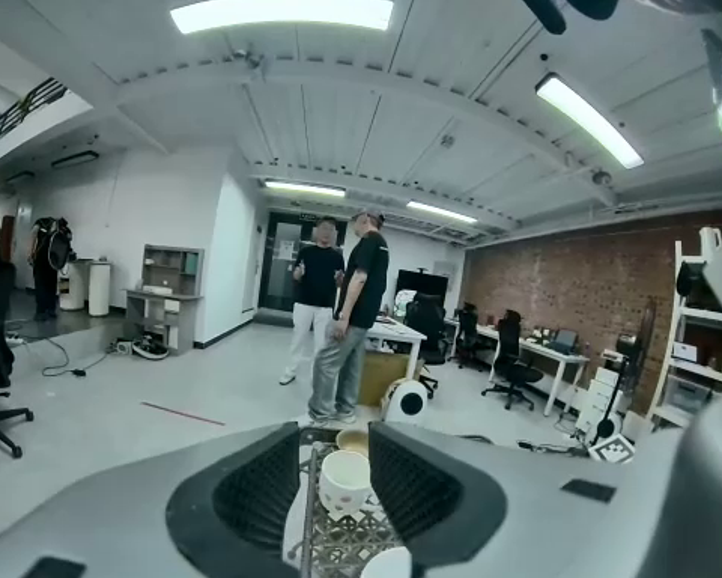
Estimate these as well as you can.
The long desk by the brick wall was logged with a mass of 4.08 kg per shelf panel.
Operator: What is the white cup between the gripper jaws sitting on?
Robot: a patterned openwork rack
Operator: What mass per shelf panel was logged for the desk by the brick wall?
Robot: 4.08 kg
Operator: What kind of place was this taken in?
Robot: It's an open office or lab space with desks, office chairs and a brick wall.
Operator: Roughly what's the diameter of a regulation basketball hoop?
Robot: A regulation basketball hoop is about 46 cm (18 inches) across.
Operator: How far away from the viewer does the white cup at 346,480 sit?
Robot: The white cup at 346,480 lies at roughly 1.2 ft from the camera.
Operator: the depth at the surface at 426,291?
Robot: The camera is separated from the surface at 426,291 by 16.8 ft.
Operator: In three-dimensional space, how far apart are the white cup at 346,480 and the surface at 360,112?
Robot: The surface at 360,112 lies at a distance from the white cup at 346,480 of about 9.0 ft.
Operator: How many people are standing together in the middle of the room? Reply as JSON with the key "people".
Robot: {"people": 2}
